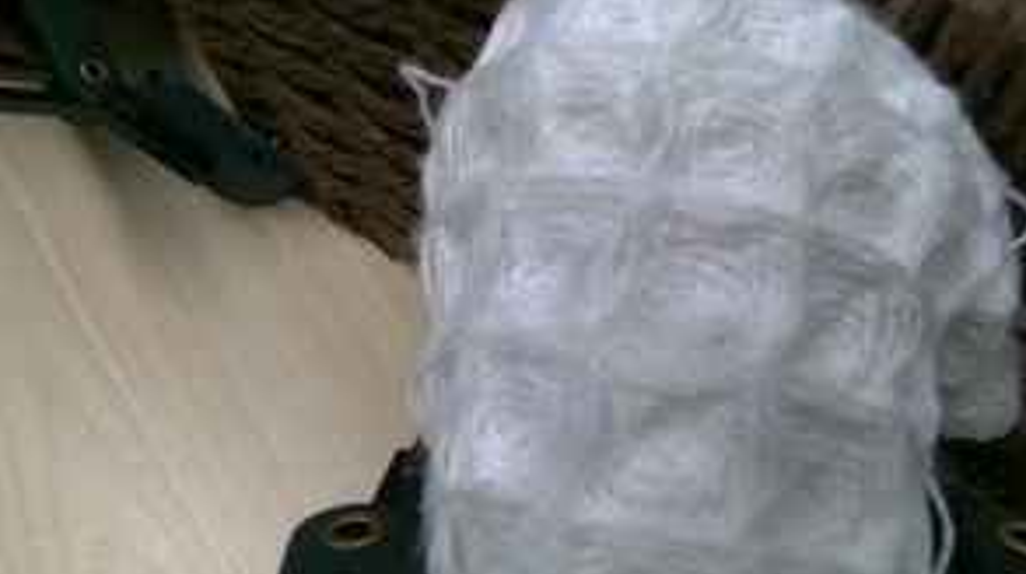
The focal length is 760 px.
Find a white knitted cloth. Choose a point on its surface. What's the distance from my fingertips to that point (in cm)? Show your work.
Where the fingertips would meet: pixel (629, 394), depth ≈ 11.2 cm
White knitted cloth: pixel (723, 271), depth ≈ 6.5 cm
Forward = object depth - fingertip depth = 6.5 - 11.2 = -4.7 cm
Right of the fingertips ≈ 0.4 cm
Down from the fingertips ≈ -1.3 cm
Distance = √(forward² + right² + down²) = √((-4.7)² + 0.4² + (-1.3)²) = 4.9 cm
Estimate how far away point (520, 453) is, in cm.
6.5
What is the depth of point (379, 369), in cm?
18.2
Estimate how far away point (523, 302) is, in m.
0.067
